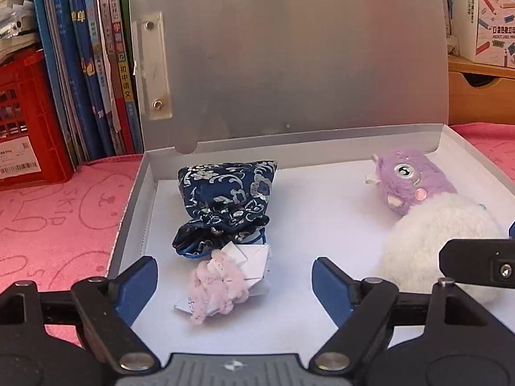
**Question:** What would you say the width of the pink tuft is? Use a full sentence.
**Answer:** In reality, the pink tuft is 3.5 centimeters wide.

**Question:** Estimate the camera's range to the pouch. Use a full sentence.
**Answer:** Seen from the camera, the pouch lies at a depth of 21.5 centimeters.

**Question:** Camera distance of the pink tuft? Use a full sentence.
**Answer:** As far as I can tell, the pink tuft is 17.5 centimeters from the camera.

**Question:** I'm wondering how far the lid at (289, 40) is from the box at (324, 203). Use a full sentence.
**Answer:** The distance of the box from the lid is about 14.9 centimeters.

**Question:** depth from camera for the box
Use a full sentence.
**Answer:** The depth of the box is 25.0 centimeters.

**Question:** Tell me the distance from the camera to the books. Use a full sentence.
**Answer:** In camera coordinates, the books have a depth of 27.0 centimeters.

